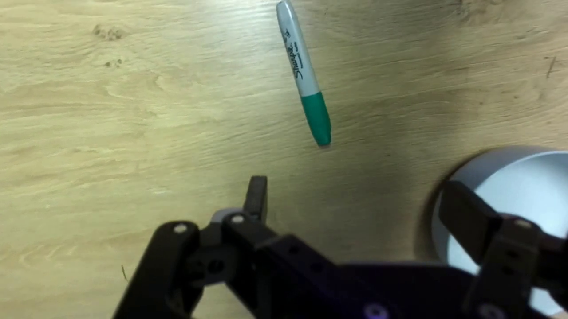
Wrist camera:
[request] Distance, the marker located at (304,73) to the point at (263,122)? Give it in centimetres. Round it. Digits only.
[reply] 6
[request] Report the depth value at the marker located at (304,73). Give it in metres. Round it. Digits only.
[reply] 0.31
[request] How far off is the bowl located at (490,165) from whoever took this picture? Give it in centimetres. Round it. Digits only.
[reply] 31
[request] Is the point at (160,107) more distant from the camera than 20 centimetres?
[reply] yes
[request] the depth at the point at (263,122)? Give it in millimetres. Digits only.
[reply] 333
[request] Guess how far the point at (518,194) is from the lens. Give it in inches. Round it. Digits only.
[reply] 14
